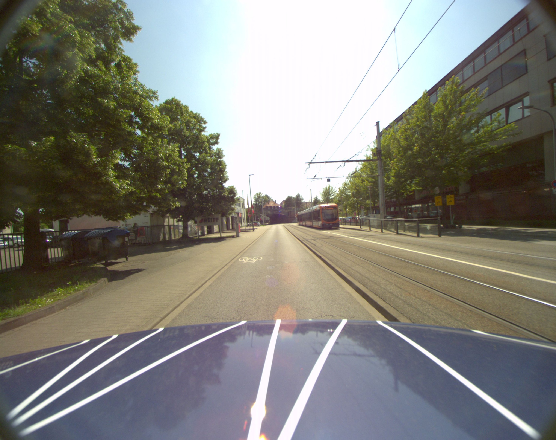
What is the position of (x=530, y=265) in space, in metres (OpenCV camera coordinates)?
(6.63, 1.15, 5.14)

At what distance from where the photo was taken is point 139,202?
7742 millimetres

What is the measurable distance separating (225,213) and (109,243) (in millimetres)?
11304

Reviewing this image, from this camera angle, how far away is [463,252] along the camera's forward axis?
282 inches

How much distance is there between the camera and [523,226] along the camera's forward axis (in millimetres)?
15301

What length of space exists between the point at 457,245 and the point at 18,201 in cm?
1441

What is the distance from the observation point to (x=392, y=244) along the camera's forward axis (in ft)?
33.0

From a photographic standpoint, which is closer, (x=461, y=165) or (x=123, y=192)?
(x=123, y=192)

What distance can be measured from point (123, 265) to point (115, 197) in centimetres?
490

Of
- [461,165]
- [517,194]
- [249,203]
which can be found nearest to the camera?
[461,165]

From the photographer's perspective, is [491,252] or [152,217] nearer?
[491,252]

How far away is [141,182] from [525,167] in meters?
29.2

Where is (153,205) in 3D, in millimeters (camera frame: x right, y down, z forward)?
(-4941, -656, 7669)

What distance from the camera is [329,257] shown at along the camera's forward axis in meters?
7.80

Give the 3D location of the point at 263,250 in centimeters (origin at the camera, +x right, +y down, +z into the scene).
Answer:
(-88, 164, 1141)

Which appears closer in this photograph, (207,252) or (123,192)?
(123,192)

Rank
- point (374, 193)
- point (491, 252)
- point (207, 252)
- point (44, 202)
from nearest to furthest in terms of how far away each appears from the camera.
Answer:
point (44, 202), point (491, 252), point (207, 252), point (374, 193)

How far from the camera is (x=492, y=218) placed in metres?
18.3

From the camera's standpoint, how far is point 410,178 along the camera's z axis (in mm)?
16914

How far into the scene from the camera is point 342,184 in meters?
38.3

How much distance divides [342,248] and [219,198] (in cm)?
1179

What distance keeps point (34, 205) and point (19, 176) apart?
0.63m

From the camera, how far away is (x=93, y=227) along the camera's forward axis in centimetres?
2685
